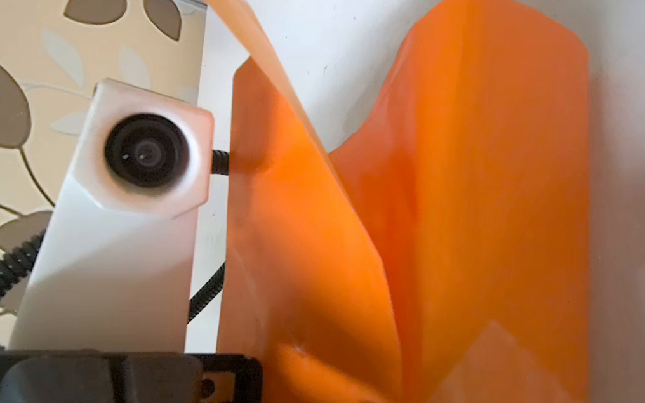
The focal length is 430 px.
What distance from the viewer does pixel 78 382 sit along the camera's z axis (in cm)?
10.3

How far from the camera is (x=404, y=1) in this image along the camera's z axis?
231 mm

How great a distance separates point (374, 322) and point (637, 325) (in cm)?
7.9

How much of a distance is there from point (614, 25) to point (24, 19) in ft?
2.613

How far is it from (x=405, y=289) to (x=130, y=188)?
81 millimetres

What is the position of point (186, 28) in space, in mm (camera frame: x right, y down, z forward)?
(-246, -295, 797)

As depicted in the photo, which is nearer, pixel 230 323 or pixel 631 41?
pixel 631 41

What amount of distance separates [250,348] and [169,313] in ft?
0.109

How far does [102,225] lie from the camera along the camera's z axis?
0.418 ft

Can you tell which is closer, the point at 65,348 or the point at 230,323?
the point at 65,348

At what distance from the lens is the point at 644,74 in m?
0.120

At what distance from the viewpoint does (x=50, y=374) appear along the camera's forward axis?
0.102m

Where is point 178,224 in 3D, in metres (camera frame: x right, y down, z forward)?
(-0.045, 0.007, 0.136)

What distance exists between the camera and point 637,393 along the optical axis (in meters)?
0.113

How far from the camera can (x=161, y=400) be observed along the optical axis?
0.107 meters

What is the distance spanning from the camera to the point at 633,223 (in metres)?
0.118

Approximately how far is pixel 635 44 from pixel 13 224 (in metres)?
0.748

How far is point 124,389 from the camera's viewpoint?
10.8cm

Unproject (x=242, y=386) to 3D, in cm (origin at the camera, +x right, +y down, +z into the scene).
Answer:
(-2.8, 6.1, 14.8)

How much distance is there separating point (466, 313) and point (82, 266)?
10.9 centimetres
